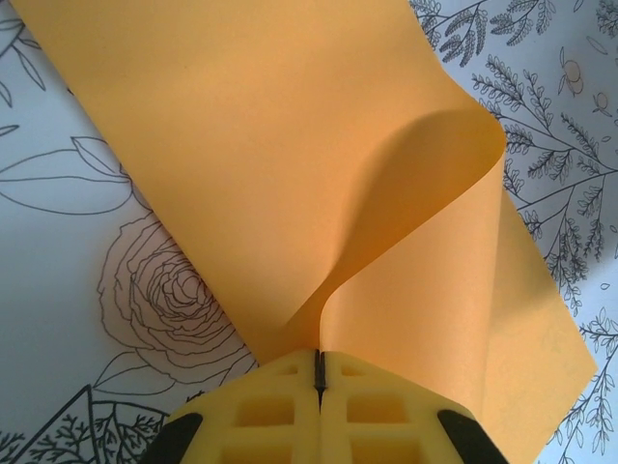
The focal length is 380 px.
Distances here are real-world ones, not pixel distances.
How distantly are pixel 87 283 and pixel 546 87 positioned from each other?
0.162 m

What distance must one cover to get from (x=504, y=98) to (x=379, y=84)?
0.054 metres

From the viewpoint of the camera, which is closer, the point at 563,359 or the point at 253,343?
the point at 253,343

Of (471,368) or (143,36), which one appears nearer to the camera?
(143,36)

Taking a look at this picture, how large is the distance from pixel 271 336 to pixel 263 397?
2.2 cm

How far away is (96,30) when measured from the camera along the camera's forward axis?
79mm

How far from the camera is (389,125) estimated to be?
0.109 m

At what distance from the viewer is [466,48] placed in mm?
125

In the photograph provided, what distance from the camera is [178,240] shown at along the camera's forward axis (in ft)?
0.279

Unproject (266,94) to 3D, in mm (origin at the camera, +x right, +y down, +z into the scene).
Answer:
(-12, -35, 94)

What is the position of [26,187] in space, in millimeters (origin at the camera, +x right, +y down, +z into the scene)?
(-58, -9, 75)

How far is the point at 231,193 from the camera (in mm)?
89

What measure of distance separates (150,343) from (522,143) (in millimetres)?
134

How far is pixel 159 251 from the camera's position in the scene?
0.085 meters

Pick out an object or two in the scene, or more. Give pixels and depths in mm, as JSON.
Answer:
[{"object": "floral table cover", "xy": [78, 251], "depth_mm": 78}]

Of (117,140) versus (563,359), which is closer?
(117,140)

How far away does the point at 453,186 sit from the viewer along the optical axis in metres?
0.114

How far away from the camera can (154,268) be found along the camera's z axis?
84mm
